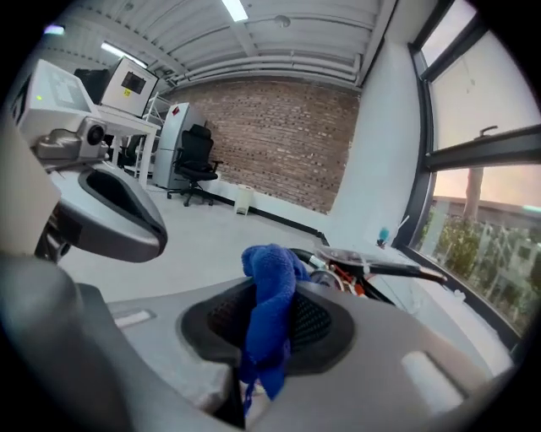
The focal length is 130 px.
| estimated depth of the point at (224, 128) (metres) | 2.002 |
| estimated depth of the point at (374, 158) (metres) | 0.868 |
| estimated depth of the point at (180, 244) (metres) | 0.732 |
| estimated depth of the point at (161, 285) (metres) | 0.407 |
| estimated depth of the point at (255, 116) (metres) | 1.844 |
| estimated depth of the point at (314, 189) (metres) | 1.844 |
